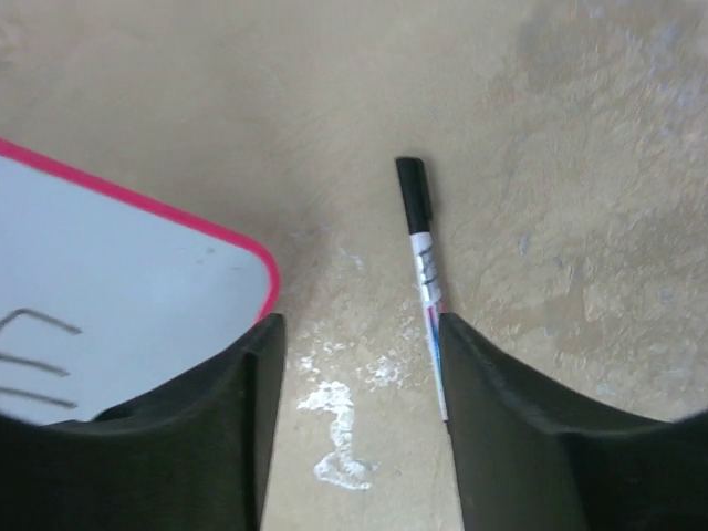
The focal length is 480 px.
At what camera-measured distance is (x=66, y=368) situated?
0.729 feet

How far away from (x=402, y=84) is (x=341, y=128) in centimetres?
4.1

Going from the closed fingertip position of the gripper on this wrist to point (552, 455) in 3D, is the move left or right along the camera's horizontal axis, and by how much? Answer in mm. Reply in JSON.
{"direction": "right", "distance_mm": 22}

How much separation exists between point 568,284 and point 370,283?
0.099m

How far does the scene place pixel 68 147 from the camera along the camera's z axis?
36.1cm

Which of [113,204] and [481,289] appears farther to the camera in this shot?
[481,289]

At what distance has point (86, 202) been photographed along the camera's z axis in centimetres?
20.3

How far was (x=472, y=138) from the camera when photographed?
0.242m

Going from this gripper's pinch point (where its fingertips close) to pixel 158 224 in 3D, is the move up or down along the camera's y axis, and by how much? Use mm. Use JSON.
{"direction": "up", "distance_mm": 36}

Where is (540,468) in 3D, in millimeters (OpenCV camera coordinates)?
(25, 27, 63)

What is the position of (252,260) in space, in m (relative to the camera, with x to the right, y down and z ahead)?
(-0.050, -0.002, 0.241)

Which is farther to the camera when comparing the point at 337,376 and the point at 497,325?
the point at 337,376

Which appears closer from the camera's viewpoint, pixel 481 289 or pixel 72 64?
pixel 481 289

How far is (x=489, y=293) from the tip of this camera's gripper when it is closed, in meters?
0.107

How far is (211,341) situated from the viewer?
24.7 centimetres

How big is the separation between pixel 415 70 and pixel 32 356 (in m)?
0.231

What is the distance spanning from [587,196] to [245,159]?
0.194m

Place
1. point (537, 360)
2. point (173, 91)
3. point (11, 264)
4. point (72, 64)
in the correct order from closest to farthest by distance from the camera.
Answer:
point (11, 264), point (537, 360), point (173, 91), point (72, 64)

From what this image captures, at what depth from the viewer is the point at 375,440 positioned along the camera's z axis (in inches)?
9.97

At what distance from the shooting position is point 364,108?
0.267 meters

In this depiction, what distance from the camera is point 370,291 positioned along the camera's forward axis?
0.259 meters

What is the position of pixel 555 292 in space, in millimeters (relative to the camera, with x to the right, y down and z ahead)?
(95, 13, 222)

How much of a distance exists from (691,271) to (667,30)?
0.355 feet

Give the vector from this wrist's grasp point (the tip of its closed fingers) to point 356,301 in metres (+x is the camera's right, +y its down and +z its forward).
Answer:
(-0.001, 0.002, 0.113)

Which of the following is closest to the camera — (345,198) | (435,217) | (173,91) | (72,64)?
(435,217)

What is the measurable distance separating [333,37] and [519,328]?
0.191 meters

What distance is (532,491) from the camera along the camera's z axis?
6.6 cm
